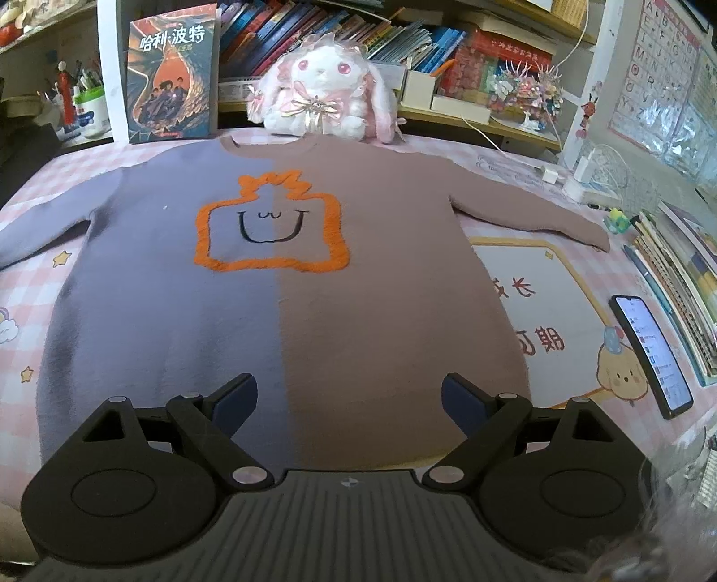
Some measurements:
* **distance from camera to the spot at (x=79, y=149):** 18.8 inches
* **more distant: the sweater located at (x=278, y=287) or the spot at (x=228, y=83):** the spot at (x=228, y=83)
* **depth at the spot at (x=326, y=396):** 7.6 inches
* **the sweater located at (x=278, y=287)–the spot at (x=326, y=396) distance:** 3.7 inches
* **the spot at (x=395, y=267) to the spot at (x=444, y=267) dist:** 1.8 inches
